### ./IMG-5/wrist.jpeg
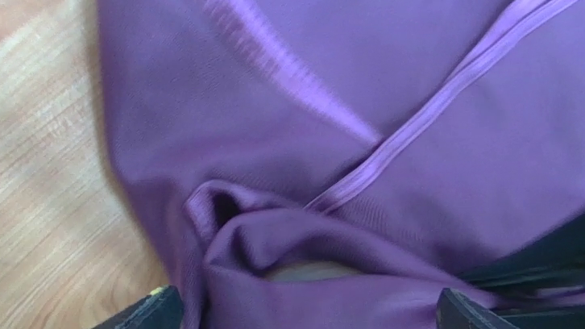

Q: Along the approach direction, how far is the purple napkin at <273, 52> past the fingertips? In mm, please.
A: 91
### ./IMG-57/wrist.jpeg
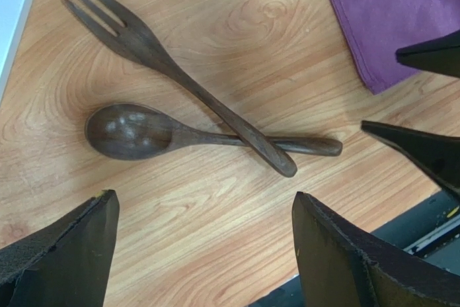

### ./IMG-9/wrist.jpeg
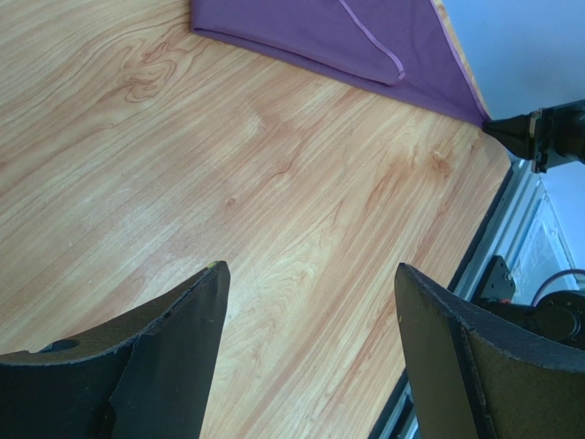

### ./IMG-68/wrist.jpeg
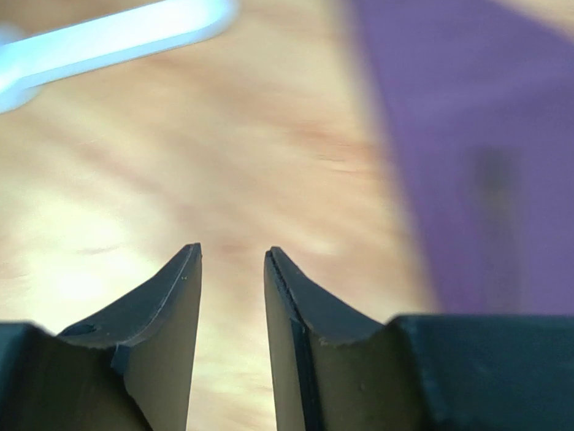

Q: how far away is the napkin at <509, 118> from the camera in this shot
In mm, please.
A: 320
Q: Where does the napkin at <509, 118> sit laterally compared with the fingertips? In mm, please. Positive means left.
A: -226
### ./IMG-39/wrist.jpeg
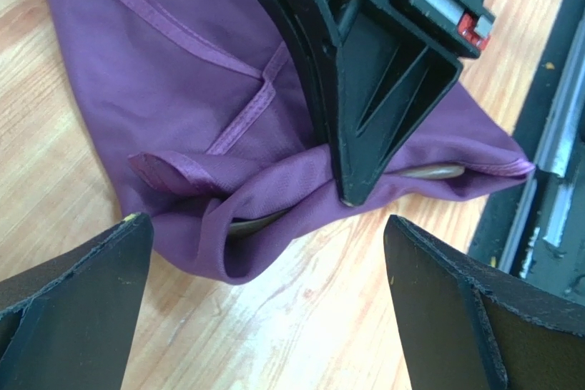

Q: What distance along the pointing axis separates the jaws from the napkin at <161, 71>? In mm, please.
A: 112
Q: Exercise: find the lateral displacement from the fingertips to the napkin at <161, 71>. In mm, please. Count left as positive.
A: 57
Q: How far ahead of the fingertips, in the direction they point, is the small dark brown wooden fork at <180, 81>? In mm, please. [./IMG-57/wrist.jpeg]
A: 108
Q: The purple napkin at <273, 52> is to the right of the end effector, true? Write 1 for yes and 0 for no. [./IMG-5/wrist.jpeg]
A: 0
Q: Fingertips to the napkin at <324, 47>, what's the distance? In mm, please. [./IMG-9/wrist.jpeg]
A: 279
